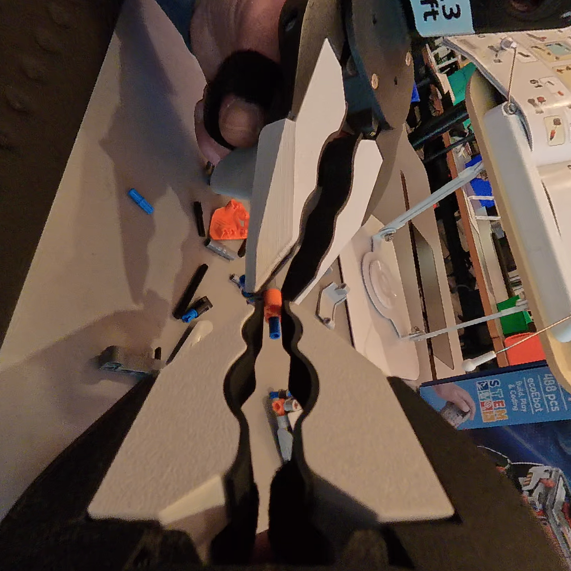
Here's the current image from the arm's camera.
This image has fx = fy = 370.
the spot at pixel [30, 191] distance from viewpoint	6.3 inches
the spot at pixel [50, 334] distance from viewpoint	6.3 inches
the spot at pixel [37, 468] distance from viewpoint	5.3 inches
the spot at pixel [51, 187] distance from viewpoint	6.8 inches
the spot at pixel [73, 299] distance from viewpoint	6.8 inches
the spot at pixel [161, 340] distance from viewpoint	8.0 inches
